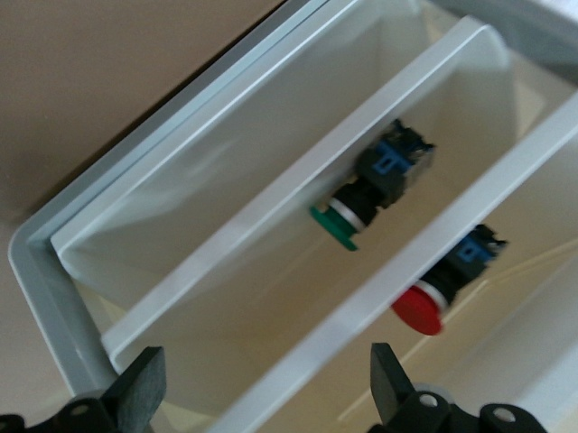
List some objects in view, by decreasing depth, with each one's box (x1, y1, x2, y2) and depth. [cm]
1. gray plastic bin: [11, 0, 578, 433], 25.0 cm
2. white plastic divider: [51, 0, 431, 309], 21.7 cm
3. white plastic divider: [103, 19, 515, 415], 18.3 cm
4. white plastic divider: [209, 95, 578, 433], 14.3 cm

